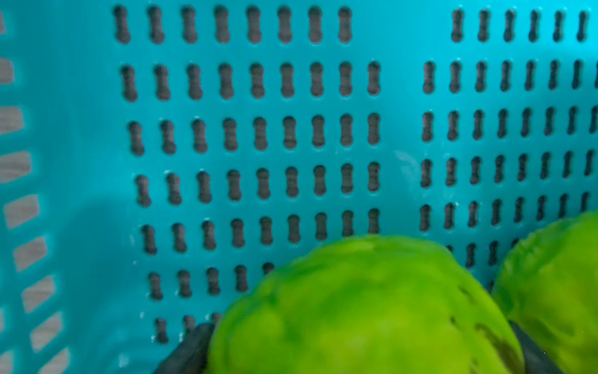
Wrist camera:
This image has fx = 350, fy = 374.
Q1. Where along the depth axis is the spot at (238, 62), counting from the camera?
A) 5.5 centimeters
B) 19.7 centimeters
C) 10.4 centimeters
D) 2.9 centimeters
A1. C

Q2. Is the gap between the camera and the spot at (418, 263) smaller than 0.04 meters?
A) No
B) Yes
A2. A

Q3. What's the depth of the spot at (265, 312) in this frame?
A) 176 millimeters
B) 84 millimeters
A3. B

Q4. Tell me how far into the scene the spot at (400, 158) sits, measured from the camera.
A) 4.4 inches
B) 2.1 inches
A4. A

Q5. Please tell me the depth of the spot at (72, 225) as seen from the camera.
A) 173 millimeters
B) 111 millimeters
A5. B

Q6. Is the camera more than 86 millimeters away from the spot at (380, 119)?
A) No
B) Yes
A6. B

